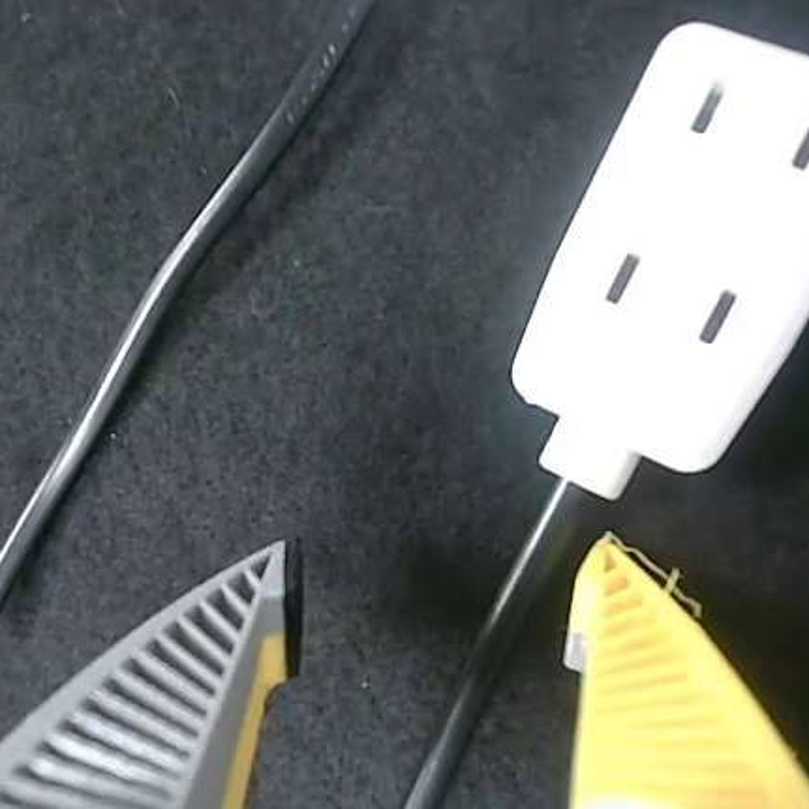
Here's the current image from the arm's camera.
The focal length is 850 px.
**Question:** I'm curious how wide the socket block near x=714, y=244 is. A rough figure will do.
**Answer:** 3 cm

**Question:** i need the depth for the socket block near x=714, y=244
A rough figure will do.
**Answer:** 10 cm

